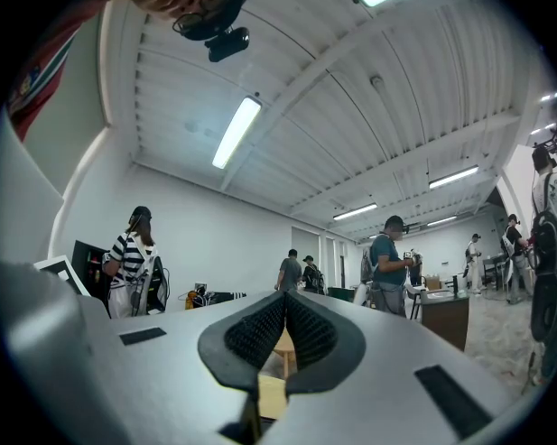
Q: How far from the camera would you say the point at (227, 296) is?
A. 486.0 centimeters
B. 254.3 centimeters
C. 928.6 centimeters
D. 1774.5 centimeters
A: B
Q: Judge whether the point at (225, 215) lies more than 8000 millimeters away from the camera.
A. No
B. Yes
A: A
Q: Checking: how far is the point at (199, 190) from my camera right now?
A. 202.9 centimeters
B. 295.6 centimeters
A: B
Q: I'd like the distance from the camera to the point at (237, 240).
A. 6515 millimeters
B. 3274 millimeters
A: B
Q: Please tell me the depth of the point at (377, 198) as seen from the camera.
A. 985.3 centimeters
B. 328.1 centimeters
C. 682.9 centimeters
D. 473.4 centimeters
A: B
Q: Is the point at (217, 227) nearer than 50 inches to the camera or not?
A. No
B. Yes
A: A
